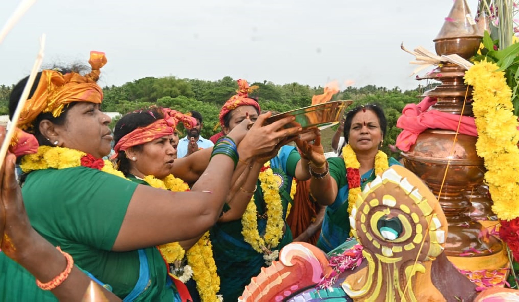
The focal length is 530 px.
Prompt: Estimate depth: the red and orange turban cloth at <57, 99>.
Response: 1360 millimetres.

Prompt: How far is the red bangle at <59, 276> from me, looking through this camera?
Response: 1019 millimetres.

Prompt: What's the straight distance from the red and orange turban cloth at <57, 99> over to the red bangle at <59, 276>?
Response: 522 millimetres.

